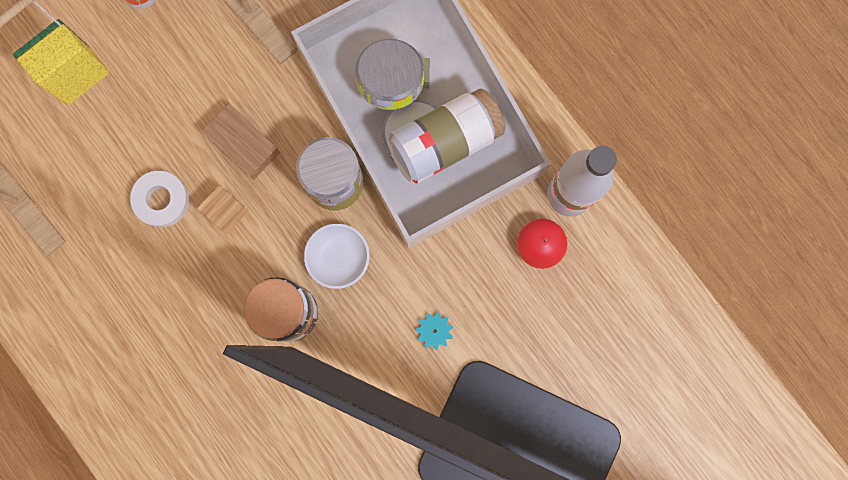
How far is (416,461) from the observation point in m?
1.24

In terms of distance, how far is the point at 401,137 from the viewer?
1.18 meters

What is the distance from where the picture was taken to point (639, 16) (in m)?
2.14

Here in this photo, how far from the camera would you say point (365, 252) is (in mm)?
1250

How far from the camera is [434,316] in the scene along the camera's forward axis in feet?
4.13

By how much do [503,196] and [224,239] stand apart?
14.33 inches

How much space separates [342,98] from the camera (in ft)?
4.23

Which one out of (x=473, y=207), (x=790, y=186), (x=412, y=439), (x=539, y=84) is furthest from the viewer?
(x=790, y=186)

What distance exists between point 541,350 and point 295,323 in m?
0.33

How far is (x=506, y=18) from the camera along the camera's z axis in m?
2.14

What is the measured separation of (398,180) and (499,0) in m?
0.99

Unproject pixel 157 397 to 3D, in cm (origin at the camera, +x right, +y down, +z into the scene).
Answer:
(-33.7, 19.9, 124.8)

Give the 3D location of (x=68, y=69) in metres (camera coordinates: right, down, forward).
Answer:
(-0.363, -0.174, 1.007)

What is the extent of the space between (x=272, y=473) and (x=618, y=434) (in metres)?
0.44

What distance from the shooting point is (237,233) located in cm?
127.2

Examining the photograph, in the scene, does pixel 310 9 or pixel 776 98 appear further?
pixel 776 98

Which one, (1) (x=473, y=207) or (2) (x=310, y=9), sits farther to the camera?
(2) (x=310, y=9)
